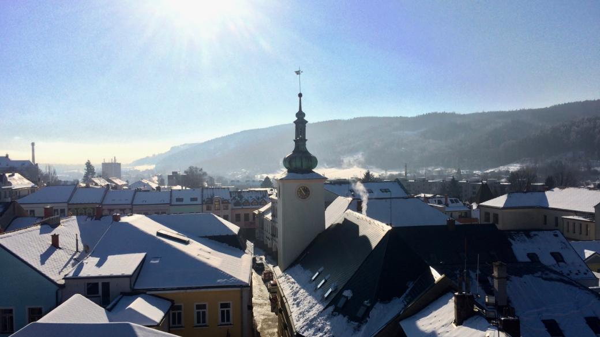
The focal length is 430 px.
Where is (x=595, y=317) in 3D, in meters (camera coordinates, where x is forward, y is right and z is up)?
(16.86, 11.47, -5.78)

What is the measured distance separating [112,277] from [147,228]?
715 cm

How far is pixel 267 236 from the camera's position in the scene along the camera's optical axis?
198ft

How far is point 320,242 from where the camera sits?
2839cm

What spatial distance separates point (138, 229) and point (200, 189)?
45.1m

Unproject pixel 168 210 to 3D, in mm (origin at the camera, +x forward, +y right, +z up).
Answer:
(69438, -21109, -6698)

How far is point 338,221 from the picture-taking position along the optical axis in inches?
1126

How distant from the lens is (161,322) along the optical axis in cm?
2027

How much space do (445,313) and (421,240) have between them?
15.1 metres

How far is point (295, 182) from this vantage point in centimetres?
3000

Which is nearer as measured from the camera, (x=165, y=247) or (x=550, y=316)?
(x=550, y=316)

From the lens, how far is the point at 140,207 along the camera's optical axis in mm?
69500

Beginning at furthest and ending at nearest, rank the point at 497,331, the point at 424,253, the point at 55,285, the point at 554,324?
the point at 424,253, the point at 55,285, the point at 554,324, the point at 497,331

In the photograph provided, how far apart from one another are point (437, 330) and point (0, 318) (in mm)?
22179

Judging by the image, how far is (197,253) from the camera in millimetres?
27219

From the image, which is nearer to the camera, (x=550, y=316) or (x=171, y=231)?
(x=550, y=316)

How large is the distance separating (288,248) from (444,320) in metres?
17.0

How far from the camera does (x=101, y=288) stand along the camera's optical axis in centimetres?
2242

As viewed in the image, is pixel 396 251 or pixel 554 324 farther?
pixel 396 251

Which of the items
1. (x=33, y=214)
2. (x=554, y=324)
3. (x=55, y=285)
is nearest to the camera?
(x=554, y=324)

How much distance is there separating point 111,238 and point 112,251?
1.61 m

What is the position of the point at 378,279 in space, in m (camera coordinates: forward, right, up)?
(17.89, 3.25, -4.58)

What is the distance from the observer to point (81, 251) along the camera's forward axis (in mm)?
29188
